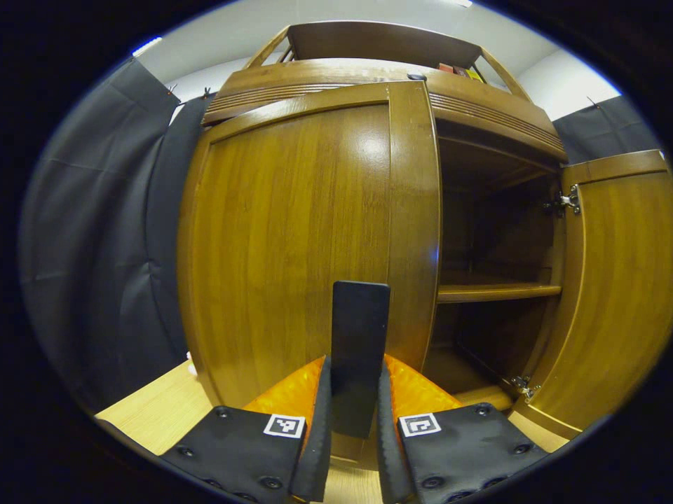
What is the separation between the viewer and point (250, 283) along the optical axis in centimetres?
17.8

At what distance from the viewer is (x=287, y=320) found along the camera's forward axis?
0.547 feet

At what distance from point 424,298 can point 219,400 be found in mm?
306

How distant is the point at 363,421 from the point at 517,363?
39.0 centimetres

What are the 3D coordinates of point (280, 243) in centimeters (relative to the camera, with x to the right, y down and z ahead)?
(-4.4, -0.7, 17.0)

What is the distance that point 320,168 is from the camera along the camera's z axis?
6.35 inches

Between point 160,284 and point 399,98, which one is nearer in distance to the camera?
point 399,98

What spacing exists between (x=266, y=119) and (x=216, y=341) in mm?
266

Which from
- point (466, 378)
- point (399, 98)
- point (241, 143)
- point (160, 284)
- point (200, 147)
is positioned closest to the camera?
point (399, 98)

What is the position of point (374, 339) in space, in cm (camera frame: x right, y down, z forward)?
(1.9, 5.2, 10.7)

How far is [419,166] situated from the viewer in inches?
5.29

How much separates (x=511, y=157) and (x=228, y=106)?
15.74 inches

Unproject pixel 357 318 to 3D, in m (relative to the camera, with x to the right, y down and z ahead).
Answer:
(0.011, 0.038, 0.110)

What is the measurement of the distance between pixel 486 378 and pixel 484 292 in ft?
1.129

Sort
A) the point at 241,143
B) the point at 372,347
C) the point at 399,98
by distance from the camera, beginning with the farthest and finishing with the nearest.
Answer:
1. the point at 241,143
2. the point at 399,98
3. the point at 372,347

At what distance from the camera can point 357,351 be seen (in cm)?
10.9

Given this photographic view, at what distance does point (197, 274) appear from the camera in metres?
0.208

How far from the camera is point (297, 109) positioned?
16.5 centimetres

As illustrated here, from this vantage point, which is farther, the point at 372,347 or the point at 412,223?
the point at 412,223

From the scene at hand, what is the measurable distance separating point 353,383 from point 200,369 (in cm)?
24.2

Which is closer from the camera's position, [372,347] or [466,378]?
[372,347]

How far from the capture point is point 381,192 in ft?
0.479

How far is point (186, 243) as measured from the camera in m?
0.211
